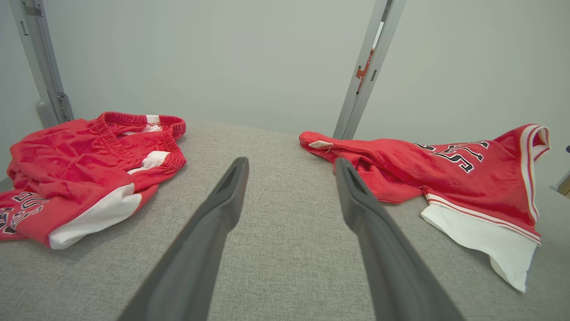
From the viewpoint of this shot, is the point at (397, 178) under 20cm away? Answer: No.
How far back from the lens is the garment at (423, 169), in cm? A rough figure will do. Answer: ~32cm.
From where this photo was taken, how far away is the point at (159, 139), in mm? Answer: ~322mm.
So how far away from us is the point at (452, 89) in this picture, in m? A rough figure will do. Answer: ~0.70m.
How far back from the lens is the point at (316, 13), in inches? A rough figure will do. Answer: ~24in.
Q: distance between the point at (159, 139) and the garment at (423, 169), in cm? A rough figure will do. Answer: ~39cm.
